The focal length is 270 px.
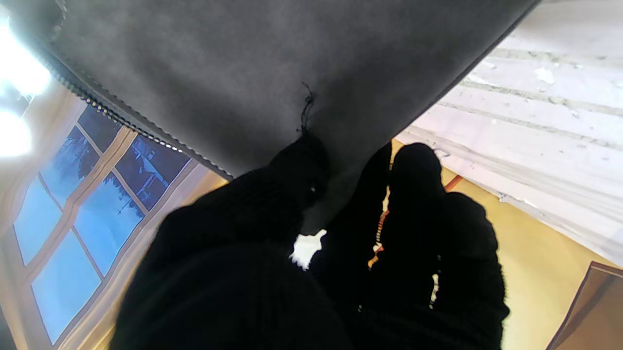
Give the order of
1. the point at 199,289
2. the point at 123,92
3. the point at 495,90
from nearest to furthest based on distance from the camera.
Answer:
1. the point at 199,289
2. the point at 123,92
3. the point at 495,90

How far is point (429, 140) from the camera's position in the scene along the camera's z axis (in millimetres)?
442

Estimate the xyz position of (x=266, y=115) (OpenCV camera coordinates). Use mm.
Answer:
(-22, -32, 137)

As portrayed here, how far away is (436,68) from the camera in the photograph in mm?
105

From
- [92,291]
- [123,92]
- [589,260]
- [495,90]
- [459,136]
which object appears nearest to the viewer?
[123,92]

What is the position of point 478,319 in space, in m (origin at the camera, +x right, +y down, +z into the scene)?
(0.055, 0.046, 0.086)

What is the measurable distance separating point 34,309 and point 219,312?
1.055 m

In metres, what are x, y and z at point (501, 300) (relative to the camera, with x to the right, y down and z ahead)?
(0.065, 0.042, 0.090)

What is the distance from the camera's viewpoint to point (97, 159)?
0.803 metres

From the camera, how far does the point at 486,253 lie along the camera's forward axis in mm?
91

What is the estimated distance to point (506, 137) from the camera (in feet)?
0.938

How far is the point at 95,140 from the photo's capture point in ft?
2.723

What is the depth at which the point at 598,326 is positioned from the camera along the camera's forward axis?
390 millimetres

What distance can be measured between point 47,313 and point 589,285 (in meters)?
1.194

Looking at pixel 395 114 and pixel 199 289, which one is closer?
pixel 199 289

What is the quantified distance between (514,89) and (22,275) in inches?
48.53

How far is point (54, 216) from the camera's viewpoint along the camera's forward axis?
0.804 m

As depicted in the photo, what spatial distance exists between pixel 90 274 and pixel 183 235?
850 millimetres

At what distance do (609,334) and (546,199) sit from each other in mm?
239

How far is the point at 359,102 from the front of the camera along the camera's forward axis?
117mm

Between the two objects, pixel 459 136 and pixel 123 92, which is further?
pixel 459 136

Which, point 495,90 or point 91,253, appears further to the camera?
point 91,253

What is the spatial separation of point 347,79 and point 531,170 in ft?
1.056
